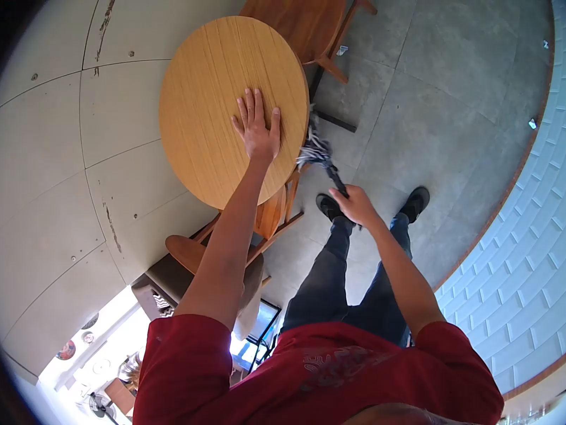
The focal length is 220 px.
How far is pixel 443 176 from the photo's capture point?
891mm

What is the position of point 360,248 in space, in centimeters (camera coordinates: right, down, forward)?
(52.2, 24.5, 140.0)

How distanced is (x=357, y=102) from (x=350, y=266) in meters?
1.11

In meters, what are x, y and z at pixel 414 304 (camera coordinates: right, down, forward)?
(0.269, 0.196, 0.365)

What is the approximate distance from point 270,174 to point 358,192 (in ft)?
0.73

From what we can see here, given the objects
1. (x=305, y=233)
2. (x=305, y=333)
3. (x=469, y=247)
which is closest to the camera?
(x=305, y=333)

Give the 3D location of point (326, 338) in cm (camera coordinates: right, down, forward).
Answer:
(9.6, 29.8, 44.7)

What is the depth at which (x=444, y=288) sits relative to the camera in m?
1.00

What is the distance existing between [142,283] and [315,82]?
8.698 feet

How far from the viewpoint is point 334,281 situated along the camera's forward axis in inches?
28.34

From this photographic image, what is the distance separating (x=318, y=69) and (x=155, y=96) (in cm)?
80.0

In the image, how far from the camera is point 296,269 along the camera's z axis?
5.714ft

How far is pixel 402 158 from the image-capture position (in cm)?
97.7

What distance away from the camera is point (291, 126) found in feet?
1.51

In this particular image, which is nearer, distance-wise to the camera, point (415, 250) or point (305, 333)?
point (305, 333)

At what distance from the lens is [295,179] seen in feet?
3.48

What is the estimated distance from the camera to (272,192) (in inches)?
22.38

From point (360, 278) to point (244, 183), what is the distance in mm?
1330

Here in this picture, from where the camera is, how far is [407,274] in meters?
0.40

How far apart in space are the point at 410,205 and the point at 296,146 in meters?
0.81

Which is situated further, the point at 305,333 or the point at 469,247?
the point at 469,247

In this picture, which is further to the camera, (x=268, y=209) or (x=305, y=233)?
(x=305, y=233)

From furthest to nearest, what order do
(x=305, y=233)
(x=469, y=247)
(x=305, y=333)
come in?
(x=305, y=233) → (x=469, y=247) → (x=305, y=333)
